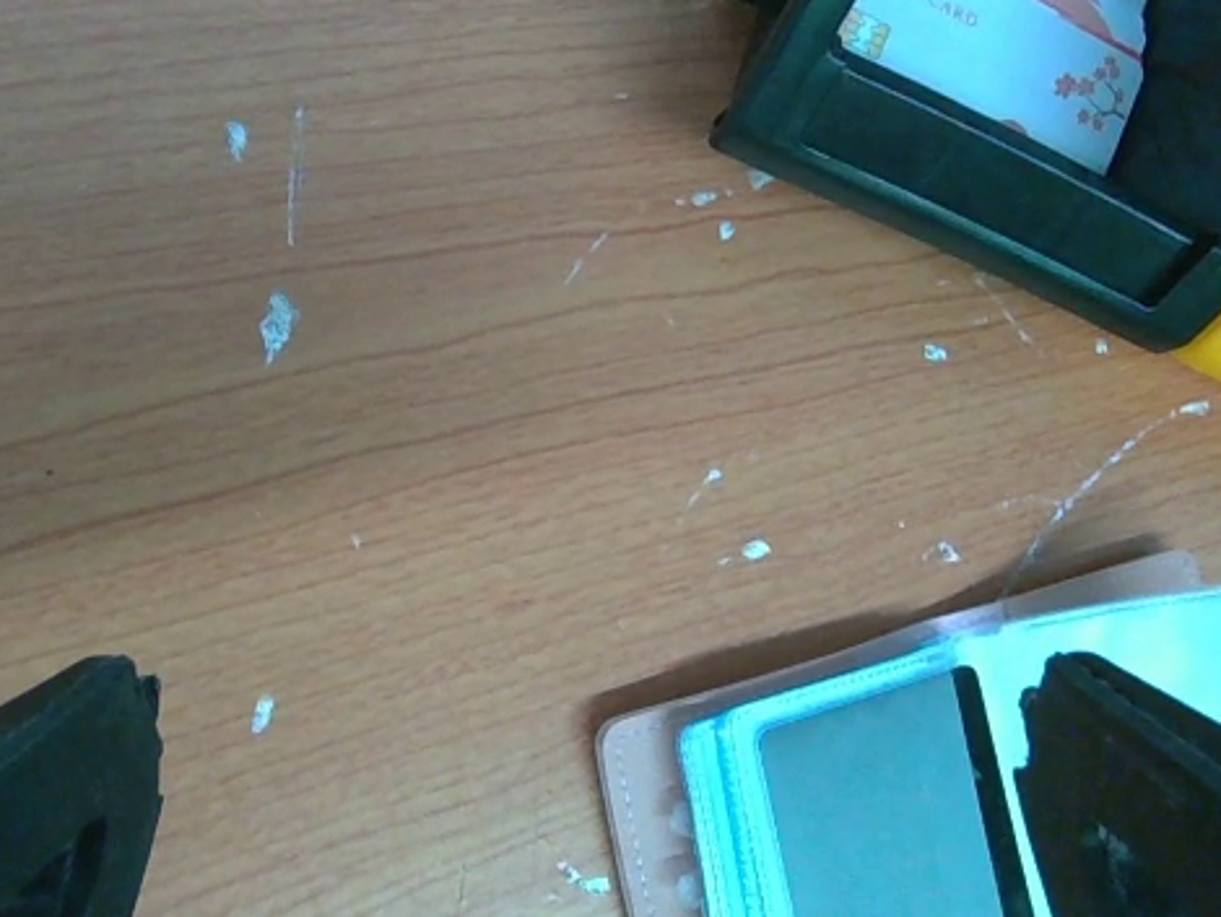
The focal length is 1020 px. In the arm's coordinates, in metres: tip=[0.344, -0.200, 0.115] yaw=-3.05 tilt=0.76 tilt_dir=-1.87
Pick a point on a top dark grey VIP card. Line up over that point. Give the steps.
Top dark grey VIP card: at (887, 801)
Spot straight below the gripper: (397, 666)
Gap right in the image ≈ 0.094 m
Gap up in the image ≈ -0.027 m
Image right, in the arm's axes = (cos(yaw), sin(yaw)) = (cos(-3.05), sin(-3.05)) = (-0.996, -0.091)
Image up, in the arm's axes = (-sin(yaw), cos(yaw)) = (0.091, -0.996)
Move = gap right × image right + gap up × image up = 0.094 × (-0.996, -0.091) + (-0.027) × (0.091, -0.996) = (-0.096, 0.018) m
New position = tip + move = (0.344, -0.200) + (-0.096, 0.018) = (0.248, -0.182) m
Distance to move = √((-0.096)² + 0.018²) = 0.098 m
Lined up already (within 0.02 m)? 0.098 ≥ 0.02, so no
